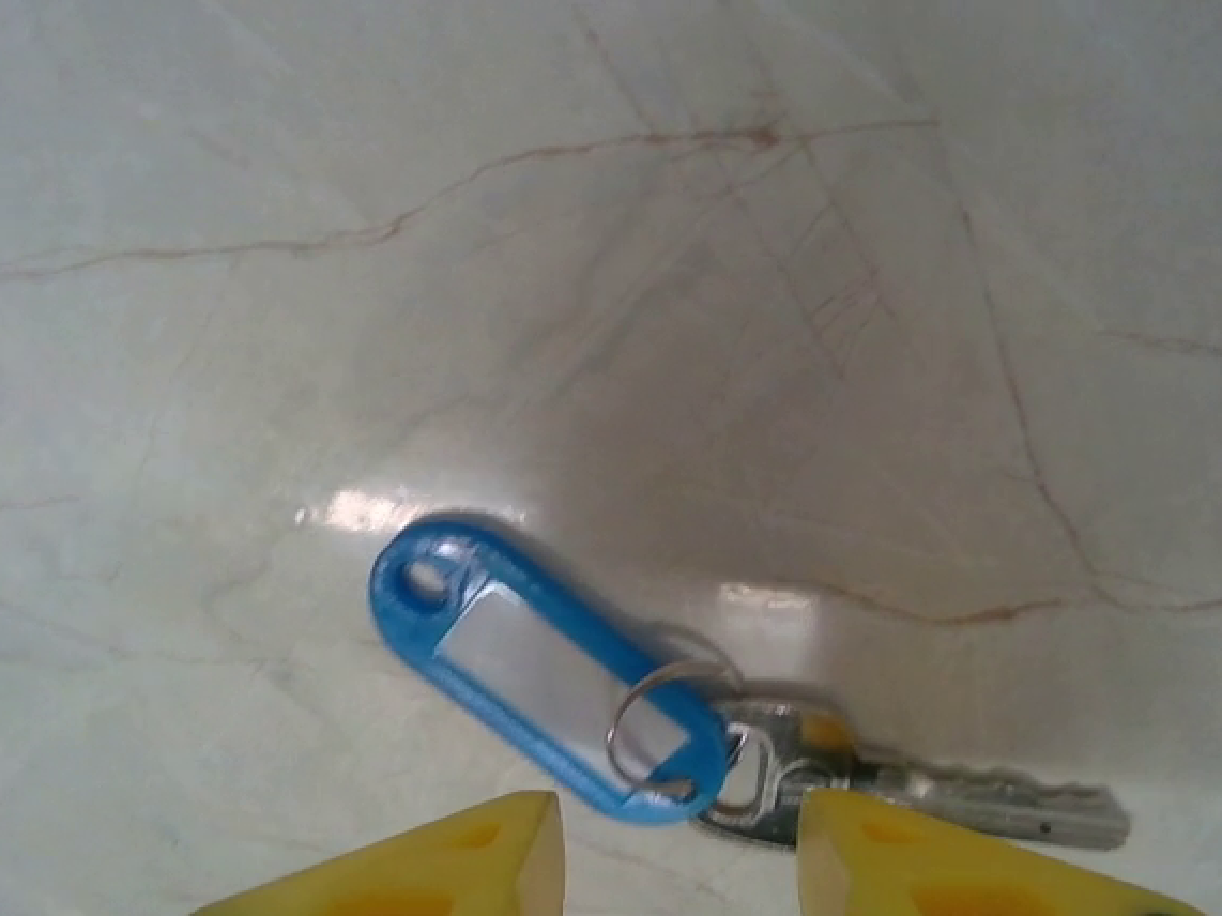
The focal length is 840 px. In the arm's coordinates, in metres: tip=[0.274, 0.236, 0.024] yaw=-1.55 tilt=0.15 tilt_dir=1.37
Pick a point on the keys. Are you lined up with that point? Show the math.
Keys: at (551, 668)
Where the gripper would land: (690, 761)
Gap right in the image ≈ -0.017 m
Gap up in the image ≈ 0.011 m
Image right, in the arm's axes = (cos(yaw), sin(yaw)) = (cos(-1.55), sin(-1.55)) = (0.021, -1.000)
Image up, in the arm's axes = (-sin(yaw), cos(yaw)) = (1.000, 0.021)
Move = gap right × image right + gap up × image up = -0.017 × (0.021, -1.000) + 0.011 × (1.000, 0.021) = (0.011, 0.017) m
New position = tip + move = (0.274, 0.236) + (0.011, 0.017) = (0.285, 0.253) m
Length of the move = √(0.011² + 0.017²) = 0.02025 m
Lined up (within 0.02 m)? 0.02025 ≥ 0.02, so no
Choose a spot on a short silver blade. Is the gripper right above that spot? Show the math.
Short silver blade: at (996, 803)
Where the gripper would land: (690, 761)
Gap right in the image ≈ 0.037 m
Gap up in the image ≈ -0.003 m
Image right, in the arm's axes = (cos(yaw), sin(yaw)) = (cos(-1.55), sin(-1.55)) = (0.021, -1.000)
Image up, in the arm's axes = (-sin(yaw), cos(yaw)) = (1.000, 0.021)
Move = gap right × image right + gap up × image up = 0.037 × (0.021, -1.000) + (-0.003) × (1.000, 0.021) = (-0.002, -0.037) m
New position = tip + move = (0.274, 0.236) + (-0.002, -0.037) = (0.272, 0.199) m
Length of the move = √((-0.002)² + (-0.037)²) = 0.037 m
Lined up (within 0.02 m)? 0.037 ≥ 0.02, so no
